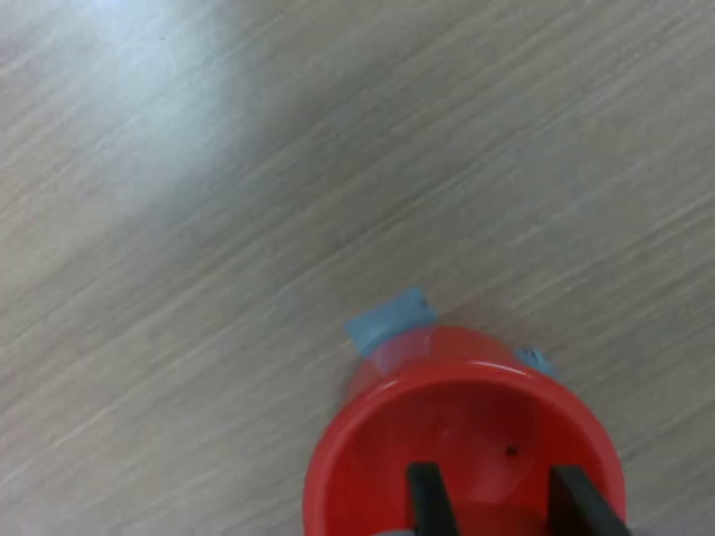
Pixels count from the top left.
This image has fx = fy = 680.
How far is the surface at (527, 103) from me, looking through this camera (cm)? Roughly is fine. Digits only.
25

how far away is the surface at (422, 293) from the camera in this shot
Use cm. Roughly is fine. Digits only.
27

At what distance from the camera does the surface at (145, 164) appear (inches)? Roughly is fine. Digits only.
10

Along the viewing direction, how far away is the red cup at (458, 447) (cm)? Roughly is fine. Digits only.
27

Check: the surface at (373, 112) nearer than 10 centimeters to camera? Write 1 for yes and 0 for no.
0

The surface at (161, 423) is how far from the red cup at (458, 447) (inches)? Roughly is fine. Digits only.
5

